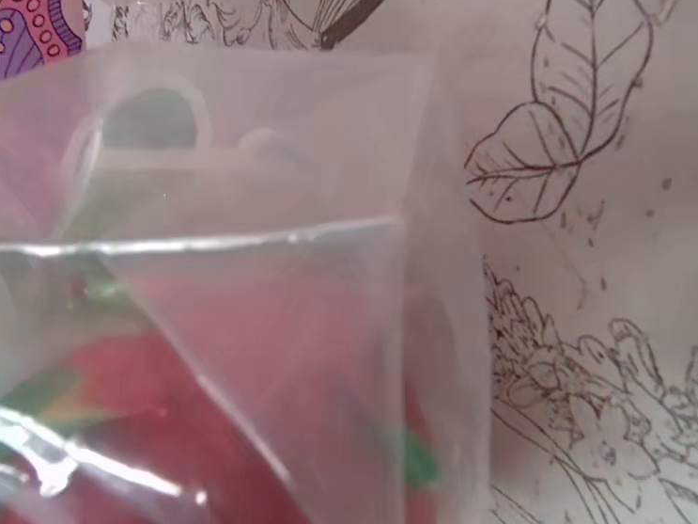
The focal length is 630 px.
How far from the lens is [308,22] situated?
0.760ft

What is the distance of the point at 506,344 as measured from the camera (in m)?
0.166

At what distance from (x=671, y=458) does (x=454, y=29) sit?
0.354 feet

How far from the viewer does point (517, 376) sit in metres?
0.164

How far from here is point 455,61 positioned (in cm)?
16.9

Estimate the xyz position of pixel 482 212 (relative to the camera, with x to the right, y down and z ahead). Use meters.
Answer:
(0.035, -0.013, 0.167)

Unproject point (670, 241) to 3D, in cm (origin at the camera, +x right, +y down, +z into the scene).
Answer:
(6.2, -0.4, 12.5)

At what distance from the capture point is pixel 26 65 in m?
0.628

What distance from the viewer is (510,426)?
16.8cm

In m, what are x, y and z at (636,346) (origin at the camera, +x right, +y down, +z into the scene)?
(0.059, 0.016, 0.134)

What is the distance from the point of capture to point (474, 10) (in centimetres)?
16.1

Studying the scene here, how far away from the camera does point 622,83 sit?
0.129m

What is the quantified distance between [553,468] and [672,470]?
31 mm

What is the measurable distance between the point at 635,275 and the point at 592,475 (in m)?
0.046

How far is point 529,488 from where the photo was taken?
165mm
